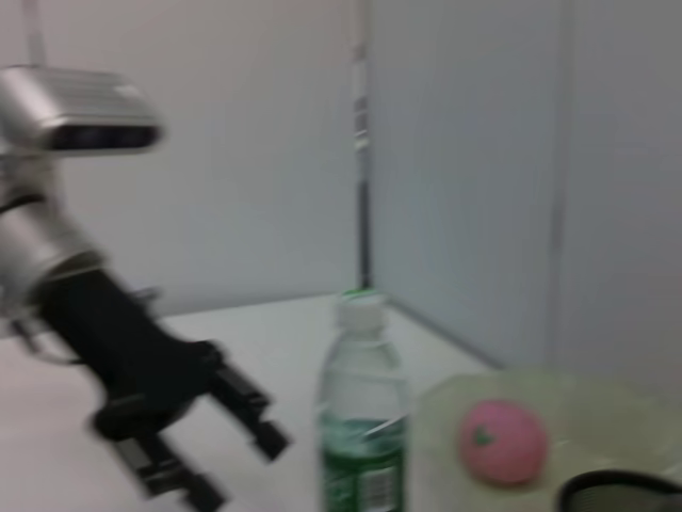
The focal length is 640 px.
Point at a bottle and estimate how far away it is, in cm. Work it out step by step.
Location: (363, 411)
Endpoints: (319, 401), (408, 401)
Size in the image = 408 - 319 = 89 px
True size ≈ 5.6 cm
Depth = focal length × true size / size in the image = 640 × 5.6 / 89 = 40.3 cm
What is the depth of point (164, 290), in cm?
89.1
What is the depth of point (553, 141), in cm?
59.6
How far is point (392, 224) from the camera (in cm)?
91.1
